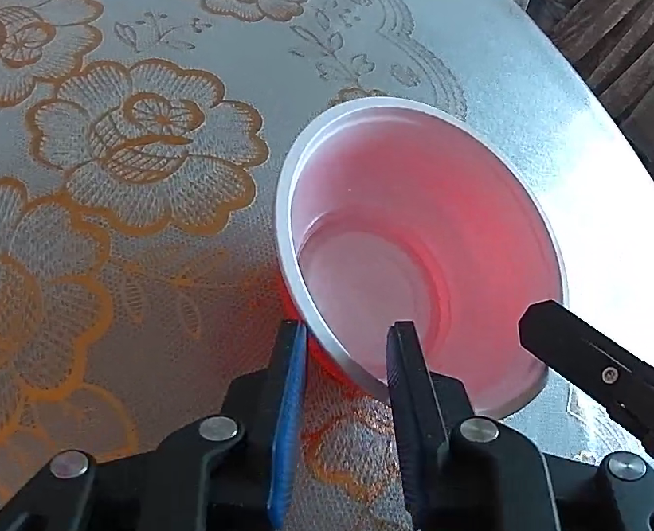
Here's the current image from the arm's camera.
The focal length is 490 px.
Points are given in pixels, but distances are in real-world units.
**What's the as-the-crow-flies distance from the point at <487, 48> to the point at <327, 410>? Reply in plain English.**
distance from the point at <487, 48> to the point at <327, 410> is roughly 0.322 m

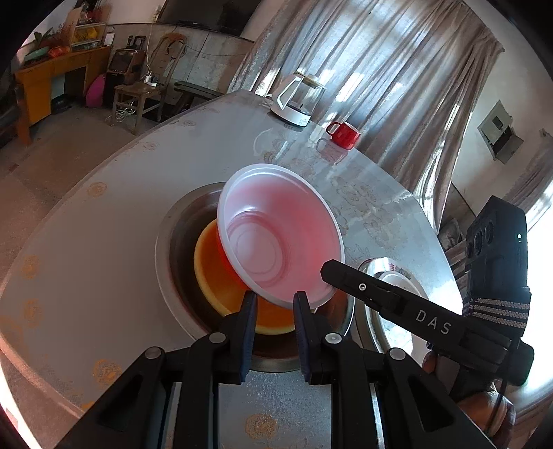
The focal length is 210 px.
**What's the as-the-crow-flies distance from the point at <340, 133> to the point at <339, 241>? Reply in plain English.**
distance from the point at <340, 133> to the point at <339, 241> is roughly 0.646 m

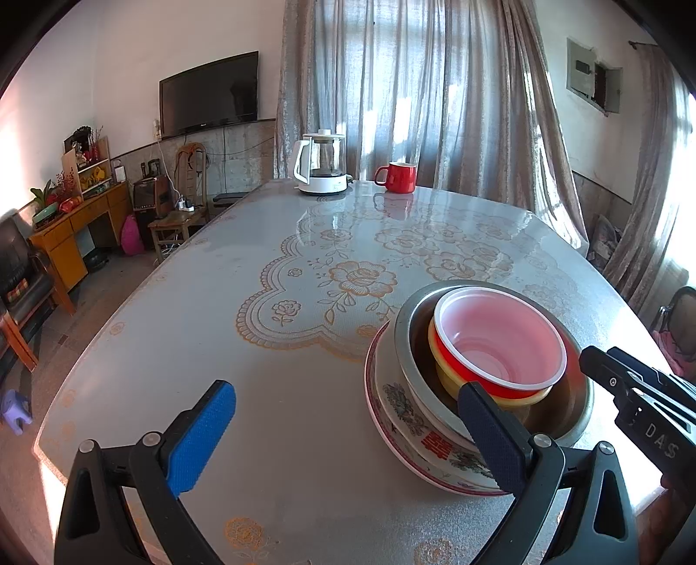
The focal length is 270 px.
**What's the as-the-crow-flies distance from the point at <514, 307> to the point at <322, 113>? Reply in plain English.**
distance from the point at <514, 307> to the point at <322, 113> is roughly 1.892 m

